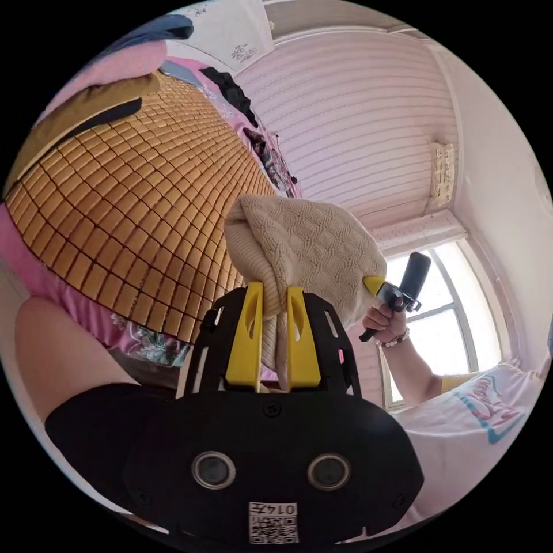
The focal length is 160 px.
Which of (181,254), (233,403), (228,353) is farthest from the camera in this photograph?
(181,254)

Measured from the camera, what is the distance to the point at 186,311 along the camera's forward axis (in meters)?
0.201

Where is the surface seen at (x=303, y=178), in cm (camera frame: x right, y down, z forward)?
(27.5, -111.5, 153.6)

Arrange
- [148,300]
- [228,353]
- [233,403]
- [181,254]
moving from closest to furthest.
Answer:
[233,403] → [228,353] → [148,300] → [181,254]

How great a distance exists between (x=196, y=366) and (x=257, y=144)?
91.5cm

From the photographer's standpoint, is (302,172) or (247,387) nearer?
(247,387)

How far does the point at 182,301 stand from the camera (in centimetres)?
19.9

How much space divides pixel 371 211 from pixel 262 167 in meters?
1.709

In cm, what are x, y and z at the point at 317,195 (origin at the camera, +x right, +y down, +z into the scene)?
(45.5, -99.8, 170.0)

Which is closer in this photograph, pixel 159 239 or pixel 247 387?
pixel 247 387

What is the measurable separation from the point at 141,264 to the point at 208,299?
11.4cm

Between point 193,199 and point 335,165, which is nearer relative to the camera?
point 193,199

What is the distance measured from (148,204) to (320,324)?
0.853 feet

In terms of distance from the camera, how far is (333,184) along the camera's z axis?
1.559m

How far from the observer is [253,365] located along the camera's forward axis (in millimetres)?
65

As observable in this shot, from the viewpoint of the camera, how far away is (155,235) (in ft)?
0.593

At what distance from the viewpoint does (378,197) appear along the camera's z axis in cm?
160.4

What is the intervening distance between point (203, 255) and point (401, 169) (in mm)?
2198

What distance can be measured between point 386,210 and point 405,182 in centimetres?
44.9

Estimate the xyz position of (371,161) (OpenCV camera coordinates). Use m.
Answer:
(0.997, -1.274, 1.268)

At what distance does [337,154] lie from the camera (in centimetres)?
126.9

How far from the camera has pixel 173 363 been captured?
7.27 inches

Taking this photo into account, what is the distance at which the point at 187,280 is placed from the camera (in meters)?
0.215
